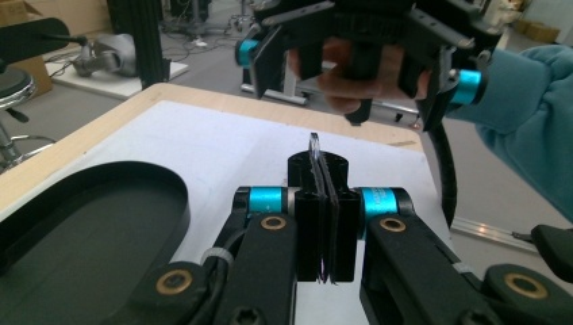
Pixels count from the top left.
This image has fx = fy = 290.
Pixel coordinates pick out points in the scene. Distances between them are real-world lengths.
distance from the spot at pixel (33, 145) to the spot at pixel (302, 102) is roughly 158cm
distance from the spot at pixel (84, 71) to the spot at pixel (147, 225) is roughly 224cm
distance from the spot at pixel (99, 144) to the spot at pixel (472, 197) is roughly 168cm
Measured from the camera, the farther of the spot at pixel (147, 225) and the spot at pixel (84, 71) is the spot at pixel (84, 71).
The additional distance from the camera to the spot at pixel (302, 102), beyond the spot at pixel (33, 145), is 76cm.
